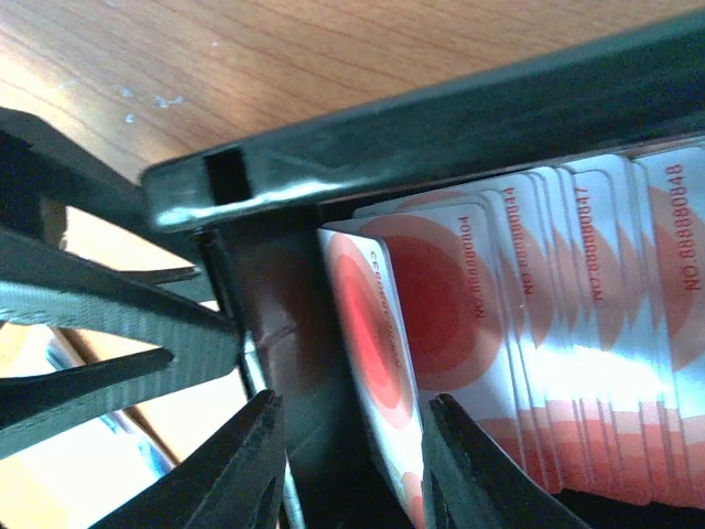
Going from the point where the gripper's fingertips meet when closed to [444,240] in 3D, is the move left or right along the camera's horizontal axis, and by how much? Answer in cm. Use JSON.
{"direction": "right", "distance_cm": 2.1}

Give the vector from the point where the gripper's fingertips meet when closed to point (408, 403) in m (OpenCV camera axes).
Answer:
(0.012, 0.001, 0.005)

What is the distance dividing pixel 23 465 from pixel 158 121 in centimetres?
25.9

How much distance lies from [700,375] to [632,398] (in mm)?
14

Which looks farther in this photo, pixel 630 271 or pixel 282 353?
pixel 282 353

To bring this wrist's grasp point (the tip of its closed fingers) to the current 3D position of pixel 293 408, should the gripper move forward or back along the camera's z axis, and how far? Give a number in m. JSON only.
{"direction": "forward", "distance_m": 0.021}

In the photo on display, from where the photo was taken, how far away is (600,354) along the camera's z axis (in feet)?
0.322

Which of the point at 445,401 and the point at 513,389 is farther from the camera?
the point at 513,389

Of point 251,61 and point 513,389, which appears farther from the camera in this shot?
point 251,61

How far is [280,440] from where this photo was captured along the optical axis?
0.091m

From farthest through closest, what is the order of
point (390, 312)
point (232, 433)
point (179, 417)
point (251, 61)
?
point (179, 417)
point (251, 61)
point (390, 312)
point (232, 433)

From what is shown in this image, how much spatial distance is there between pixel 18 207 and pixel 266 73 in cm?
8.2

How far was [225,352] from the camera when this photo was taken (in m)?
0.107

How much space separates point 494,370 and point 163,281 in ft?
0.340

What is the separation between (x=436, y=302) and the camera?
10.9 centimetres

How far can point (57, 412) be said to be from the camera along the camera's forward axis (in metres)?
0.099

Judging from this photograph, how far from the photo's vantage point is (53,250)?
3.49 inches

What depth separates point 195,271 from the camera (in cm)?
14.0

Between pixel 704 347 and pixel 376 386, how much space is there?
0.242 feet

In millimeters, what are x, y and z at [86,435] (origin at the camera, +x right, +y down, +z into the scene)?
(-146, 95, 234)

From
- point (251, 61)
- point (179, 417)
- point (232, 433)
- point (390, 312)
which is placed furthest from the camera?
point (179, 417)

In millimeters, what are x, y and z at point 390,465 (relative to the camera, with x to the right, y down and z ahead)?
(11, 58, 122)

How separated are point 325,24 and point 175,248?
0.080 m

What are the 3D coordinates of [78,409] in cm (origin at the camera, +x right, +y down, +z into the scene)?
(-6.5, 3.5, 10.1)

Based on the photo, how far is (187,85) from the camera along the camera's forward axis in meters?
0.148

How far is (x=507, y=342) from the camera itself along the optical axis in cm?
10.5

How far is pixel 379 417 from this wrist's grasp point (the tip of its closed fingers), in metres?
0.026
